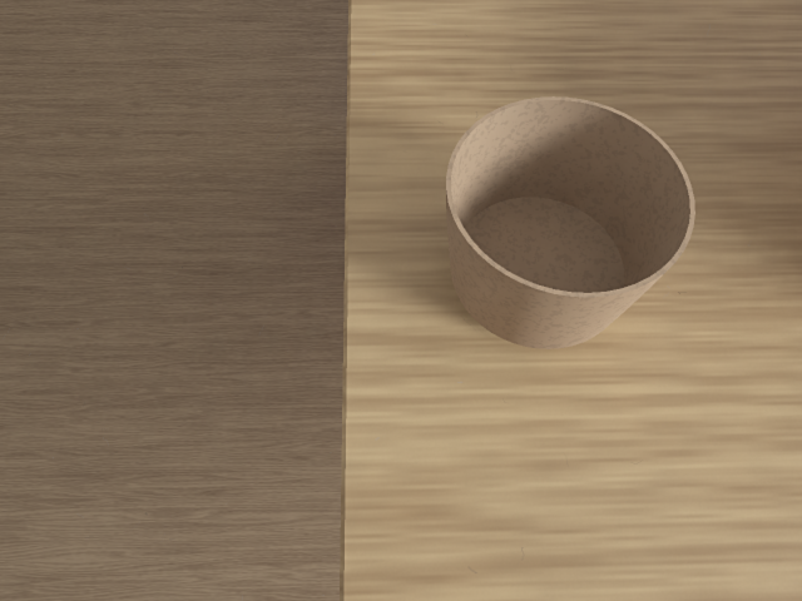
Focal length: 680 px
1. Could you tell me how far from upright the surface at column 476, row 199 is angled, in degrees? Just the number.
7
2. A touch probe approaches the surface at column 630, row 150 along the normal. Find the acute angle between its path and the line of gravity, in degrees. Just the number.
84
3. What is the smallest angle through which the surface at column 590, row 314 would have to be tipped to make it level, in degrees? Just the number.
84
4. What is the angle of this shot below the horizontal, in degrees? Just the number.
62
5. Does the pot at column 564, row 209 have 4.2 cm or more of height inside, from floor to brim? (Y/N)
Y
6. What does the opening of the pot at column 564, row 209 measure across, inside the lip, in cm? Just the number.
10.5
